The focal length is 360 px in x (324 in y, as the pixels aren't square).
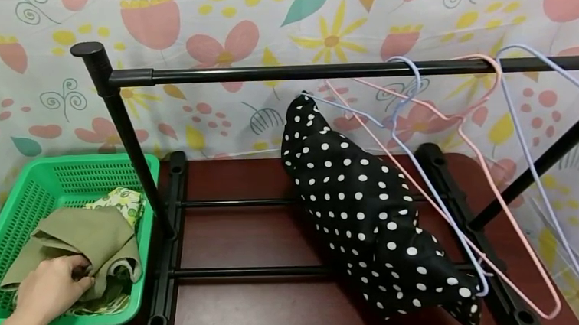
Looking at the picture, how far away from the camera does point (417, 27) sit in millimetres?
583

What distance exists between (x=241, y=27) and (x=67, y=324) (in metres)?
0.546

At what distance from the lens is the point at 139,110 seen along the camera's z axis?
2.180 ft

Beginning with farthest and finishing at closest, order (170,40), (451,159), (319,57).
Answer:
1. (451,159)
2. (319,57)
3. (170,40)

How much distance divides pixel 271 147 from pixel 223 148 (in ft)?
0.355

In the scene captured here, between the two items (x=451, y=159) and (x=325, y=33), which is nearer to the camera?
(x=325, y=33)

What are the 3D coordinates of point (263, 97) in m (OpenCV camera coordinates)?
(-0.050, -0.138, 0.692)

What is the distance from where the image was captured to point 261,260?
0.679 m

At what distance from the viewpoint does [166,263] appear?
0.607 meters

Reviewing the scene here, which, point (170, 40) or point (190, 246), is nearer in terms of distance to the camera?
point (170, 40)

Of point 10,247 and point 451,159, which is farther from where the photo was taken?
point 451,159

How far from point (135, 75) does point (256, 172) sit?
0.548 m

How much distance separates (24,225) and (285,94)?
56.0 centimetres

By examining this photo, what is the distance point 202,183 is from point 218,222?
13.0 cm

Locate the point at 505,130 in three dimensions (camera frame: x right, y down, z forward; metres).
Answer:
(0.439, -0.075, 0.834)

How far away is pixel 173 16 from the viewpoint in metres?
0.507

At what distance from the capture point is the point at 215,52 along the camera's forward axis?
22.79 inches

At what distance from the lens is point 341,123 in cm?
78.3

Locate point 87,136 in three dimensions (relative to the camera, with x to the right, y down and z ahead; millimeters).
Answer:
(-435, -61, 730)

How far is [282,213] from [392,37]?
409mm

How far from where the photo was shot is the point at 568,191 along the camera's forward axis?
714mm

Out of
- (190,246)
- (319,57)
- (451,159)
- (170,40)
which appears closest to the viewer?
(170,40)

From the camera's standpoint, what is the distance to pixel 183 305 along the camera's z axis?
0.603 meters
